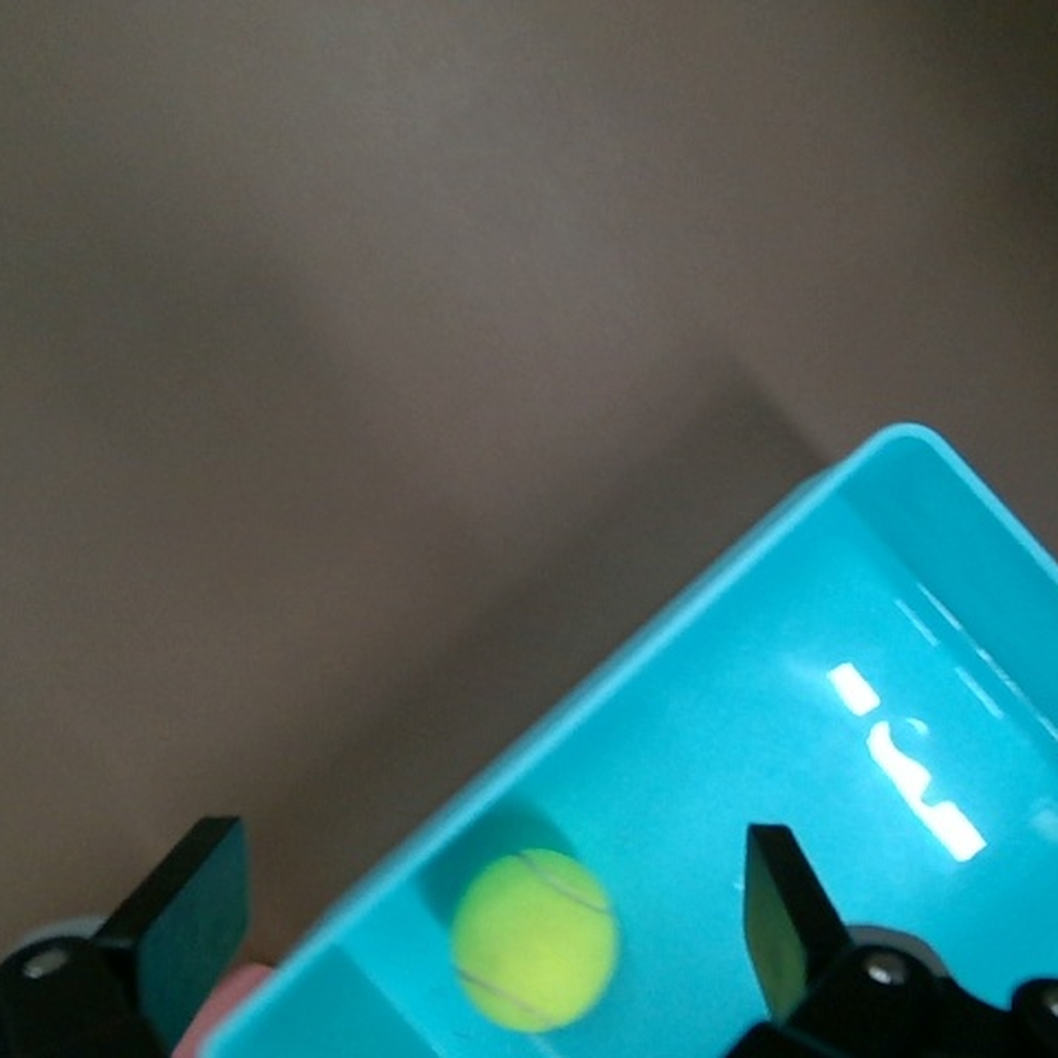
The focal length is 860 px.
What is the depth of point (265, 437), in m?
0.357
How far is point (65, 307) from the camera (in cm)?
35.6
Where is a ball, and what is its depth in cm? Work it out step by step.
Location: (534, 940)
Endpoints: (456, 967), (613, 915)
Apparent span = sqrt((613 - 456)**2 + (967 - 915)**2) = 165 px
True span ~ 6.3 cm
Distance = focal length * true span / apparent span = 860 * 6.3 / 165 = 32.8 cm
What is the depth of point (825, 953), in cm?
11.2
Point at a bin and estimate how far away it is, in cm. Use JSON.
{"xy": [708, 640], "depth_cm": 35.6}
